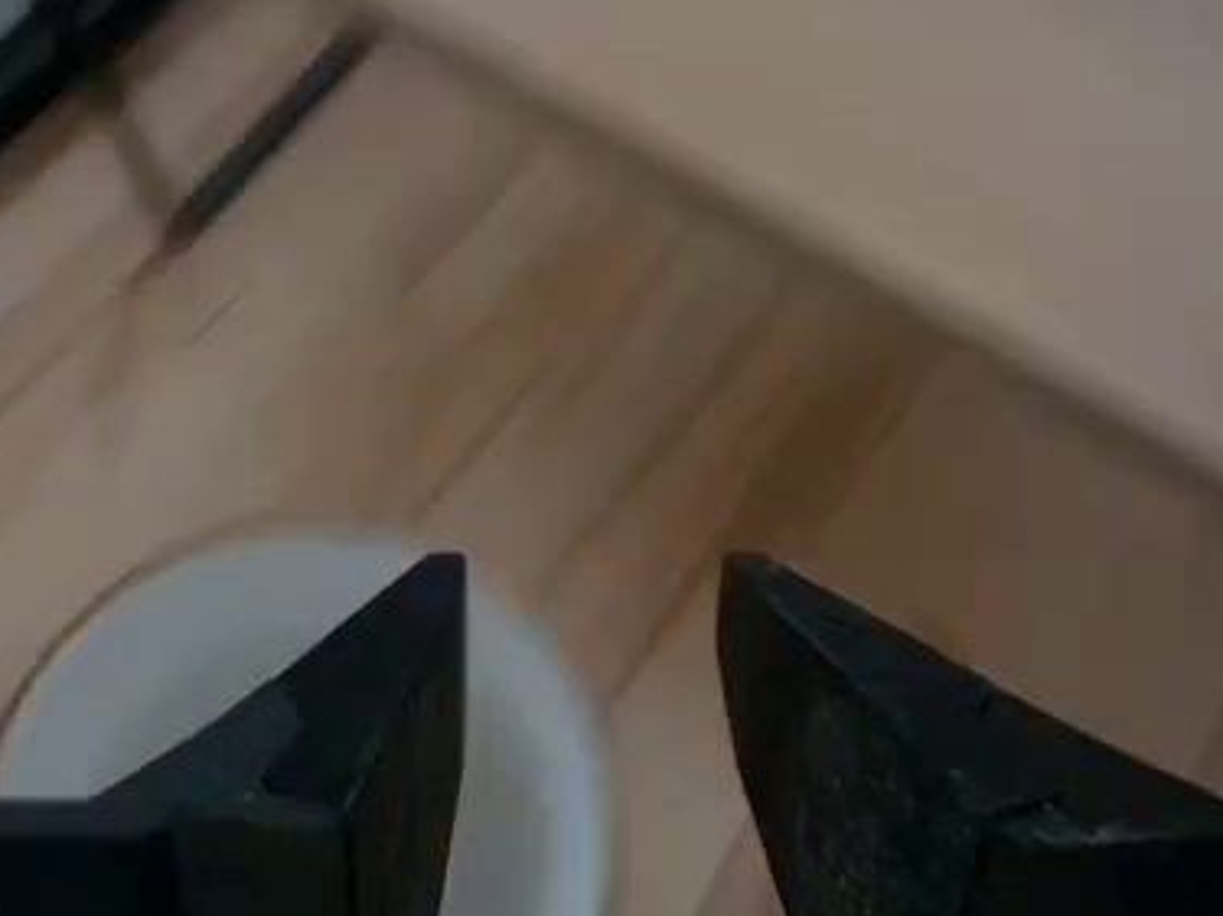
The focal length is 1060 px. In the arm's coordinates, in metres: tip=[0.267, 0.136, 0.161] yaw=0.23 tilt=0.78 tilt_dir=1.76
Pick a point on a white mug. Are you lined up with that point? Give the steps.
White mug: at (487, 777)
Going straight down, the gripper lands at: (527, 784)
Gap right in the picture: about -0.010 m
Gap up in the picture: about 0.001 m
Picture right, in the arm's axes = (cos(yaw), sin(yaw)) = (cos(0.23), sin(0.23)) = (0.974, 0.228)
Picture up, in the arm's axes = (-sin(yaw), cos(yaw)) = (-0.228, 0.974)
Move = gap right * picture right + gap up * picture up = -0.010 * (0.974, 0.228) + 0.001 * (-0.228, 0.974) = (-0.010, -0.001) m
Goal = tip + move = (0.267, 0.136) + (-0.010, -0.001) = (0.257, 0.135) m
Distance to move = sqrt((-0.010)^2 + (-0.001)^2) = 0.010 m
Lined up (within 0.02 m)? 0.010 < 0.02, so yes
